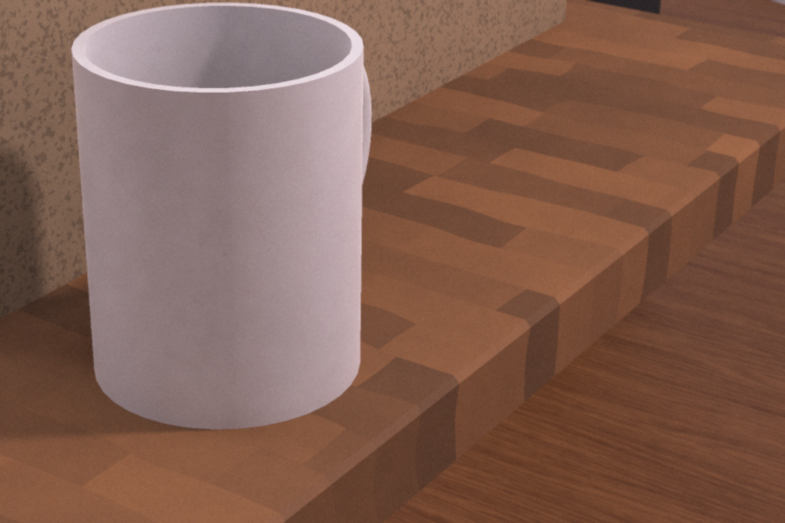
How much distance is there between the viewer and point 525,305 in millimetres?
502

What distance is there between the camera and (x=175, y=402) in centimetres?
43.0

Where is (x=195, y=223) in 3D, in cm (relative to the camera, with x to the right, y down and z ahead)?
(-5.0, -1.0, 40.6)

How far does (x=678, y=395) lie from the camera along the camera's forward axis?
2223 mm

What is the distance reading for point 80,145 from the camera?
0.42 meters

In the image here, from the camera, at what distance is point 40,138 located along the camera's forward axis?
0.48 m

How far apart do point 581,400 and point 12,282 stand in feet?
5.79

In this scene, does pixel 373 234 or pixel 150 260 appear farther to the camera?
pixel 373 234

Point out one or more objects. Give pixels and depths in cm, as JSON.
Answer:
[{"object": "mug", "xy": [222, 209], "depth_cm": 40.4}]

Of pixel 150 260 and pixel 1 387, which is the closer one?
pixel 150 260

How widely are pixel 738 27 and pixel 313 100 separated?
353.7 centimetres

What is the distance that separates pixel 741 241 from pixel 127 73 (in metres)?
2.34

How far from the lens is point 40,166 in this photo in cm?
48.6

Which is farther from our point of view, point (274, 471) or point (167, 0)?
point (167, 0)

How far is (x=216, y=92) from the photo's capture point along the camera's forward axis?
1.281 feet

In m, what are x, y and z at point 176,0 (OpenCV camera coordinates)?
(-0.071, -0.085, 0.521)

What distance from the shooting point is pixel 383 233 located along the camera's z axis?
54.9cm

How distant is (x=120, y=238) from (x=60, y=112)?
0.09 metres
